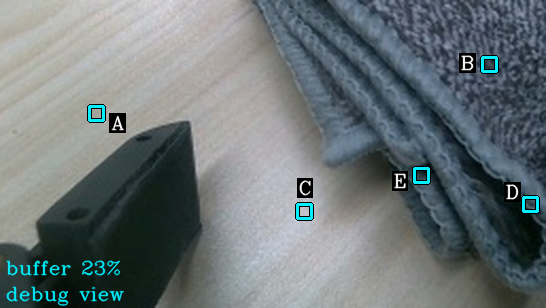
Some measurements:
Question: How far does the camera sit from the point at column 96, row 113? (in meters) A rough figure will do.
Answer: 0.12 m

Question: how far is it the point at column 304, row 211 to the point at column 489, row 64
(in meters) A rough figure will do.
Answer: 0.05 m

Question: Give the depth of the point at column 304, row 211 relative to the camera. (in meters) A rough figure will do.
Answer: 0.11 m

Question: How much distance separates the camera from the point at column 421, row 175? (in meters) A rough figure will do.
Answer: 0.10 m

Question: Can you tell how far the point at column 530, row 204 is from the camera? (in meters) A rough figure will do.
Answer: 0.07 m

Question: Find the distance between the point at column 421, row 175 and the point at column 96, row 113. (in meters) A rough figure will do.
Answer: 0.08 m

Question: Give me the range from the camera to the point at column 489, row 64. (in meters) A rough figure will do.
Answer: 0.09 m

